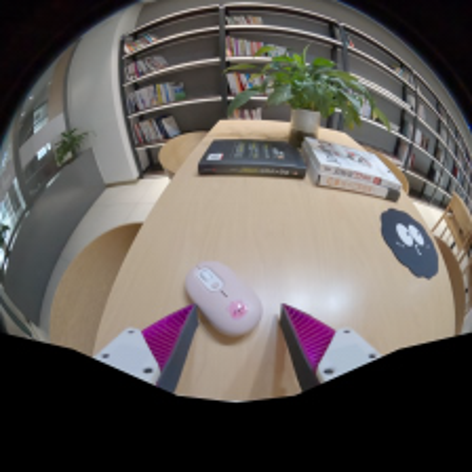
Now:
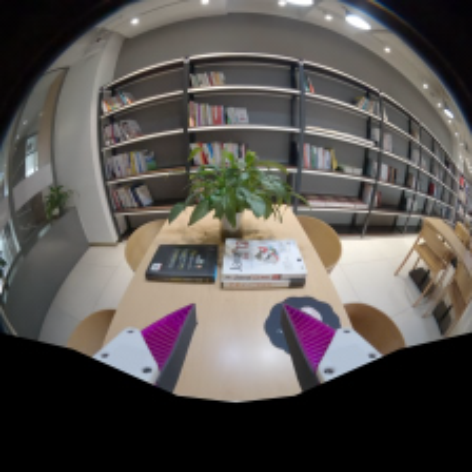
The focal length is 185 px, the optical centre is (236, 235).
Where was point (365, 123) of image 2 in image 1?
[401, 88]
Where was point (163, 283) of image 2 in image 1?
[228, 177]
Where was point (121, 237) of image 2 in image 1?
[142, 173]
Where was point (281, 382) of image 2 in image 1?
[413, 312]
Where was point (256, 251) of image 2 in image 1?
[344, 153]
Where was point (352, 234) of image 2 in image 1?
hidden
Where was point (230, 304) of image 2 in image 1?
[335, 204]
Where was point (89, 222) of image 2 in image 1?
[107, 160]
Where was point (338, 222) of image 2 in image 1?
hidden
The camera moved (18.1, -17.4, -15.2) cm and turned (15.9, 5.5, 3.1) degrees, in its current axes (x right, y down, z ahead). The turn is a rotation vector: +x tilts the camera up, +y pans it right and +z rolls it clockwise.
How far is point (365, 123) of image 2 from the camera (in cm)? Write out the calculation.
Same point in image 1: (401, 88)
Lens distortion: too large to triangulate
Estimated depth ≈ 159.9 cm
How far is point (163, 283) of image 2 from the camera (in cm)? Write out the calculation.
Same point in image 1: (228, 177)
Lens distortion: too large to triangulate
Estimated depth ≈ 56.9 cm
